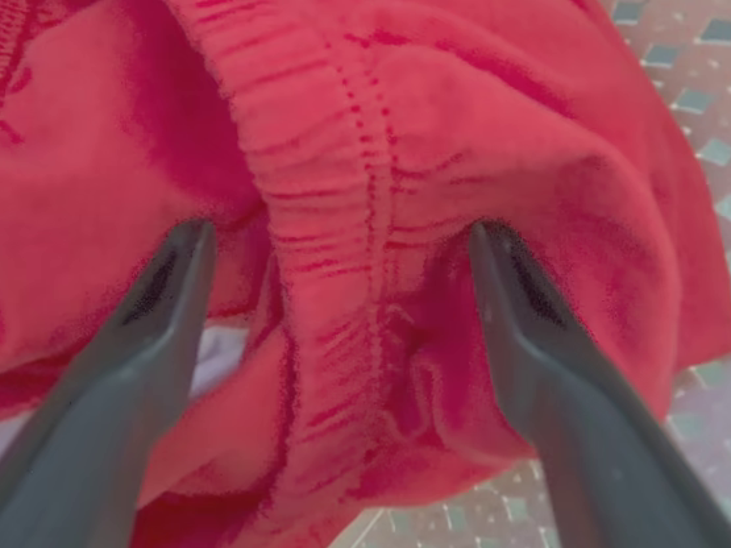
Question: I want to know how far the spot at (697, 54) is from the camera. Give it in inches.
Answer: In camera coordinates, the spot at (697, 54) has a depth of 5 inches.

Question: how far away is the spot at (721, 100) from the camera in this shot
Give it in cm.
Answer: Along the camera's viewing axis, the spot at (721, 100) is 12 centimetres out.

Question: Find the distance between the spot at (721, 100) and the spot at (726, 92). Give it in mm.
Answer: As the crow flies, the spot at (721, 100) to the spot at (726, 92) is 2 millimetres.

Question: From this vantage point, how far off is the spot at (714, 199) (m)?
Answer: The spot at (714, 199) has a depth from the camera of 0.13 metres.

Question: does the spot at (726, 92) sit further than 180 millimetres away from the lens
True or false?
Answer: false

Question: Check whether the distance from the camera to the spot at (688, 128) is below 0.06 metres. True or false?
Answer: false

